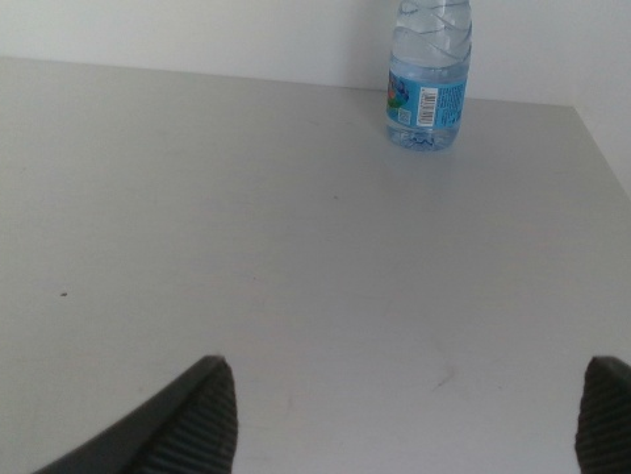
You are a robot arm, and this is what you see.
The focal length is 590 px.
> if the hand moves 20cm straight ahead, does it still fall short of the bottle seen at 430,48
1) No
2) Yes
2
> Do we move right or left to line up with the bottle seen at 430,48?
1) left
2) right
2
